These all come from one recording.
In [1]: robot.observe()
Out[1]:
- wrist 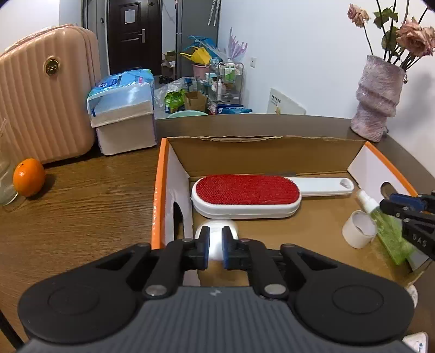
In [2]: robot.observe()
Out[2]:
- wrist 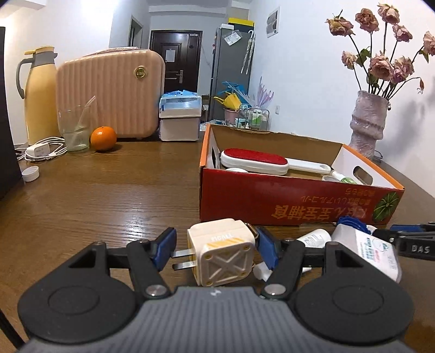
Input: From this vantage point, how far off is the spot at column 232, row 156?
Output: About 36.3 cm.
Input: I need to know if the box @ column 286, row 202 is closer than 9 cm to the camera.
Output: no
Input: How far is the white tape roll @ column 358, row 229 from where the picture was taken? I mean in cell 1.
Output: Approximately 19.0 cm.
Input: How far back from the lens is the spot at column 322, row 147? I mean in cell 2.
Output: Depth: 42.1 cm.
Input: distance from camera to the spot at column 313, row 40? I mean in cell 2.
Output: 109.8 cm or so.
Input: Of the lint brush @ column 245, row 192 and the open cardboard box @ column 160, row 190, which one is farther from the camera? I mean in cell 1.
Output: The lint brush is the more distant one.
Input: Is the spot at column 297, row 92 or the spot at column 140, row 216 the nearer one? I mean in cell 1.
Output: The spot at column 140, row 216, by the look of it.
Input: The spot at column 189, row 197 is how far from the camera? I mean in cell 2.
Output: It's roughly 28.6 cm from the lens.
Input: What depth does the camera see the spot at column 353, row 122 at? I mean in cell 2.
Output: It's about 56.8 cm away.
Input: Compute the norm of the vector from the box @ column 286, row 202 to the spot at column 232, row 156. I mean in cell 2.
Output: Roughly 16.4 cm in a straight line.
